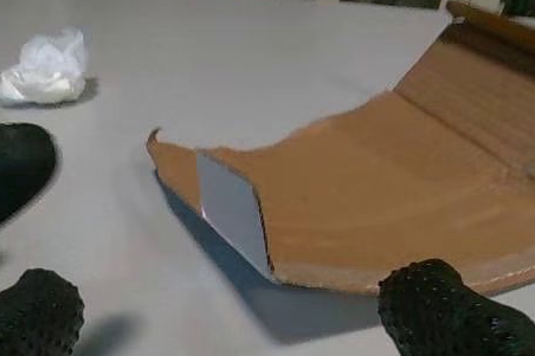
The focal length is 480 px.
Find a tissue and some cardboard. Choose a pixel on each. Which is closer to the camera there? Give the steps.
Tissue: pixel (47, 75), depth ≈ 31.1 cm
Cardboard: pixel (452, 168), depth ≈ 23.3 cm
Compare the depths: 23.3 < 31.1
Answer: cardboard
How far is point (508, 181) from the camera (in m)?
0.223
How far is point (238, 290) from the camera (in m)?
0.179
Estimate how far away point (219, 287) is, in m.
0.181
